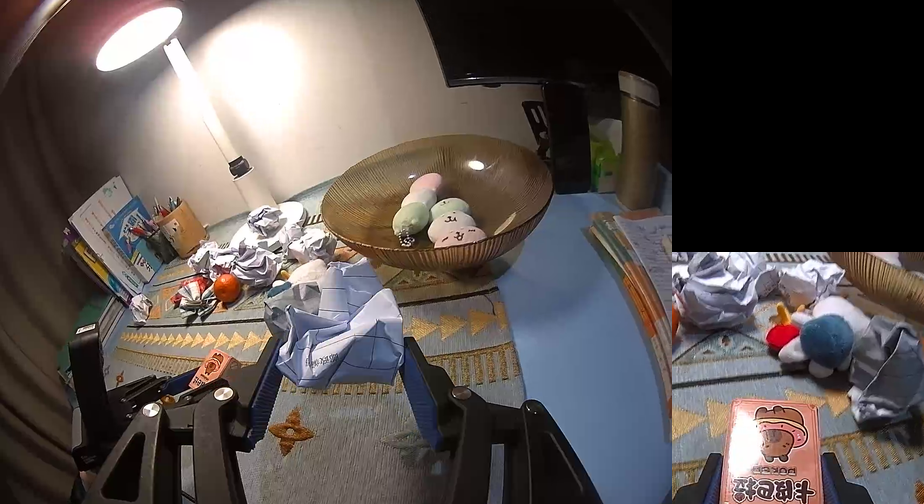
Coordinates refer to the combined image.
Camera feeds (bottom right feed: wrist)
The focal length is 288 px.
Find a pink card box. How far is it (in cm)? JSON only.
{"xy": [773, 463], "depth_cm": 11.2}
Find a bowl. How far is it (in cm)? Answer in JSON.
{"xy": [913, 285], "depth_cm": 21.0}
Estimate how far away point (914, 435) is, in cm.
18.5
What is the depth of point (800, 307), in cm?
23.3
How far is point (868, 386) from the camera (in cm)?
17.3
